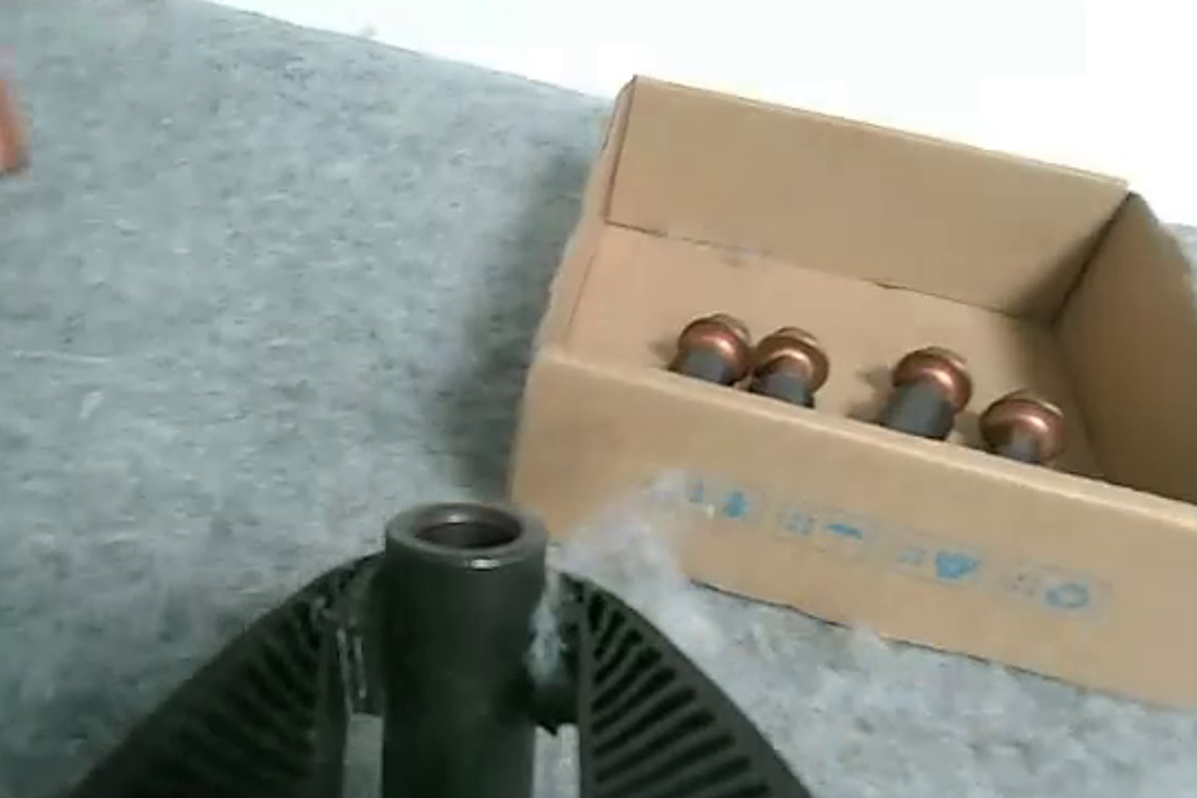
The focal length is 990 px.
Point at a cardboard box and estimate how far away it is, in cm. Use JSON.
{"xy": [880, 241], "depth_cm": 31.5}
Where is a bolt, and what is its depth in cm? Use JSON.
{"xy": [929, 395], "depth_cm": 25.2}
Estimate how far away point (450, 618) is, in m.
0.103
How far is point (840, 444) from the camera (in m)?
0.185
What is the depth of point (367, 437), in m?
0.241
